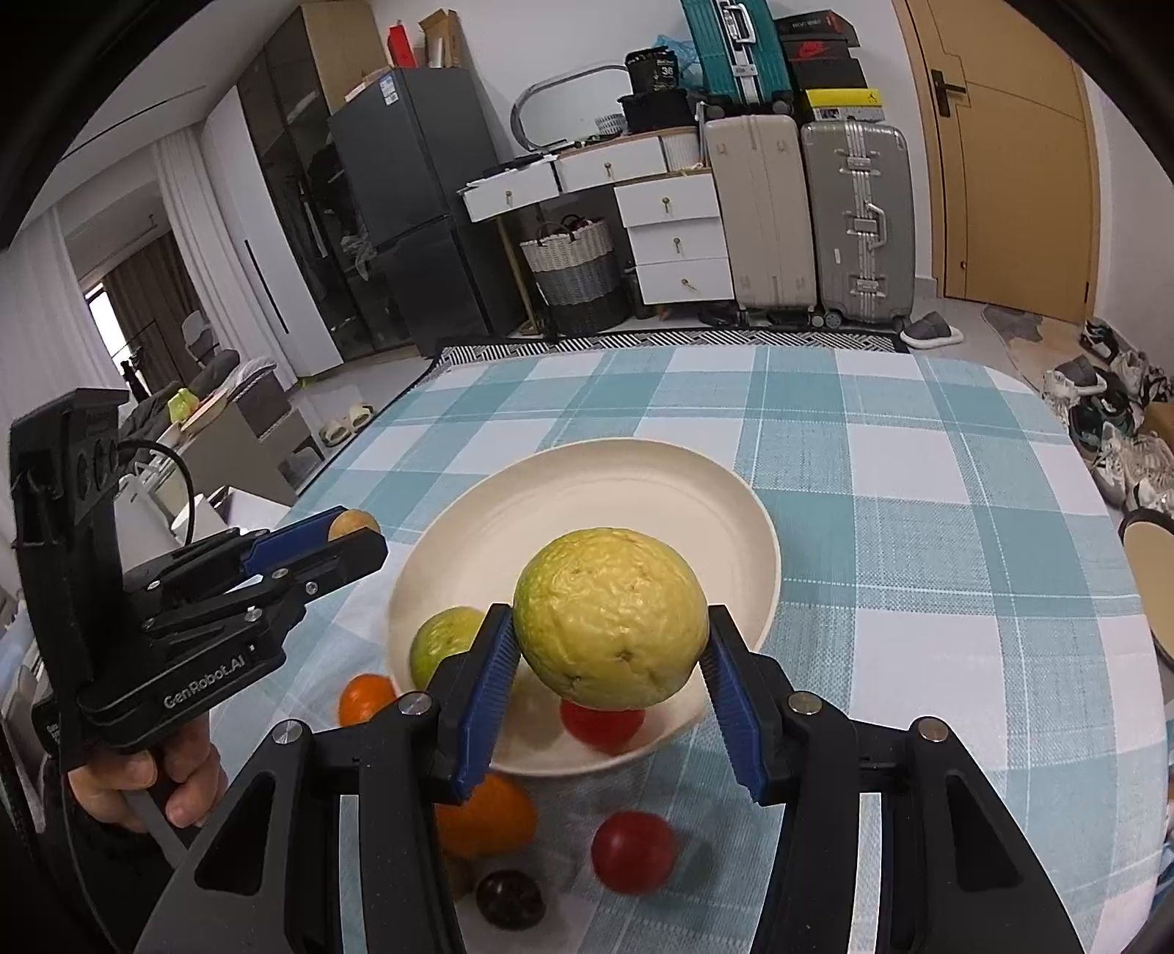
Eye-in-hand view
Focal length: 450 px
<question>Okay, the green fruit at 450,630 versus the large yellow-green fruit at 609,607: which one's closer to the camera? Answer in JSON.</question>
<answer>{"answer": "large yellow-green fruit"}</answer>
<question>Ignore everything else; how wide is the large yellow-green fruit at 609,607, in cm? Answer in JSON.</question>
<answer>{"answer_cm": 4.6}</answer>
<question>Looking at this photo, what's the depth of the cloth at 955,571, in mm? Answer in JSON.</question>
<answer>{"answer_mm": 175}</answer>
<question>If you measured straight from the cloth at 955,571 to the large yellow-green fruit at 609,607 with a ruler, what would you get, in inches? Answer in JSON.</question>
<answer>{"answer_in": 7.6}</answer>
